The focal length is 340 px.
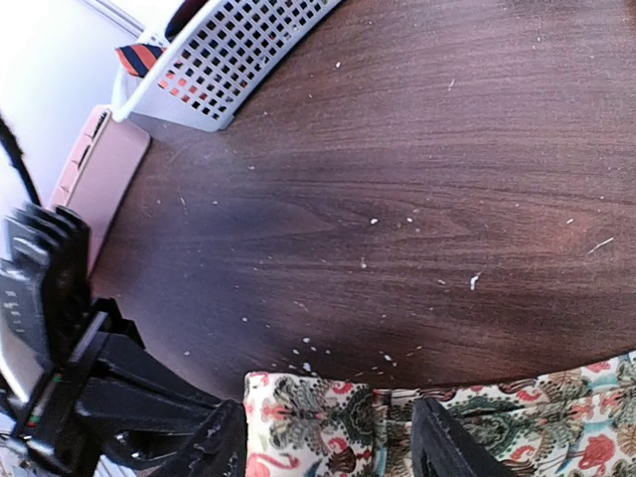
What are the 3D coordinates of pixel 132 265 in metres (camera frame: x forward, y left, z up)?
(0.355, 0.224, -0.034)

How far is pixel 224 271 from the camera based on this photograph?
25.0cm

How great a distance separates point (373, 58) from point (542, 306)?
0.691 ft

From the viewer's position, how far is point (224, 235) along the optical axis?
0.870ft

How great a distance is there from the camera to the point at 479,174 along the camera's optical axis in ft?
0.528

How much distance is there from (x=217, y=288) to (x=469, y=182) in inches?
7.55

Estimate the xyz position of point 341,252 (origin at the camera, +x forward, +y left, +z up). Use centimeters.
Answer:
(19.5, -1.1, -0.9)

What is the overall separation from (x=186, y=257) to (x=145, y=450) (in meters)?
0.184

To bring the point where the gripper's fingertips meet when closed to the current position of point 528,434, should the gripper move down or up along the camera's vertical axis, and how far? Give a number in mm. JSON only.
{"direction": "down", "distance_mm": 25}

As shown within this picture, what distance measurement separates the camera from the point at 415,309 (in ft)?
0.521

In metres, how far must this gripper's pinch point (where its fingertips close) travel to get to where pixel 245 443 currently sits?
0.031

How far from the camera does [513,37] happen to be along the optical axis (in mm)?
170

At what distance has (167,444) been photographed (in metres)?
0.135

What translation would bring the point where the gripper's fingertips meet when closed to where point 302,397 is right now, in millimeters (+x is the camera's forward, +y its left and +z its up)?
(24, 9, -5)

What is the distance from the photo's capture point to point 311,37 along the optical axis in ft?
0.978

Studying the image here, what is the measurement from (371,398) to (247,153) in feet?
0.729

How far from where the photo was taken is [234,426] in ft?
0.275

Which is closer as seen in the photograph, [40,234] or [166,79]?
[40,234]

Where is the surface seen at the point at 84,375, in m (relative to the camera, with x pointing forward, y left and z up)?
(0.116, 0.106, -0.062)

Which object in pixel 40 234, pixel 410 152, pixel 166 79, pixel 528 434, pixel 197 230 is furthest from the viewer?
pixel 197 230

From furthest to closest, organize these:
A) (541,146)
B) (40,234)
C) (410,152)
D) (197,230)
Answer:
(197,230), (410,152), (541,146), (40,234)

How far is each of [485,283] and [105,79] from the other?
843 mm

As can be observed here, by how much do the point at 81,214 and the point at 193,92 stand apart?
0.283 m

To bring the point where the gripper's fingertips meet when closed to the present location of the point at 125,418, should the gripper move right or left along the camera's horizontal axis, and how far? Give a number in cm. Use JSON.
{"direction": "left", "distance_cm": 8.2}

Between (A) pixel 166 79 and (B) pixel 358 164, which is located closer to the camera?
(B) pixel 358 164

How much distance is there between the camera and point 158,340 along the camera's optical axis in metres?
0.276
